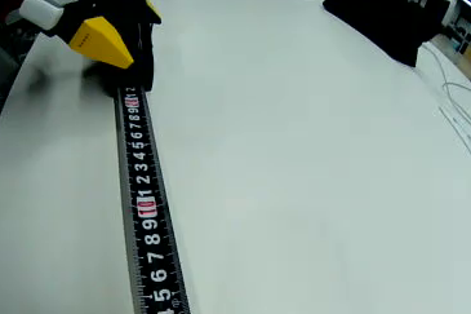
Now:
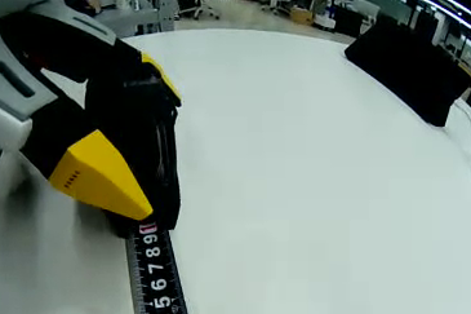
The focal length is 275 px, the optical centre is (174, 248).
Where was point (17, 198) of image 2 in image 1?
[36, 89]
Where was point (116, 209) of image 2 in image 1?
[109, 61]
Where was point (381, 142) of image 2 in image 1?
[339, 62]
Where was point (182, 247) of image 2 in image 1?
[159, 102]
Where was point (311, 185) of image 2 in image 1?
[265, 75]
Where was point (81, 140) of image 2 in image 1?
[92, 18]
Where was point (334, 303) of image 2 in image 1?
[279, 139]
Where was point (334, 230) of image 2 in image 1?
[282, 100]
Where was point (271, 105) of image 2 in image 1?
[242, 31]
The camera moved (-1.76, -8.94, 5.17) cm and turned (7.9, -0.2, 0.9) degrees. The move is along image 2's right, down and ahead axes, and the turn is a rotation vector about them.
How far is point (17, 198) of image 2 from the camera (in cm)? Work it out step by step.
Match in image 1: (36, 89)
Lens distortion: too large to triangulate
Depth ≈ 19.3 cm
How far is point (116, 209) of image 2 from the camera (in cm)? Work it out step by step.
Match in image 1: (109, 61)
Lens distortion: too large to triangulate
Depth ≈ 12.6 cm
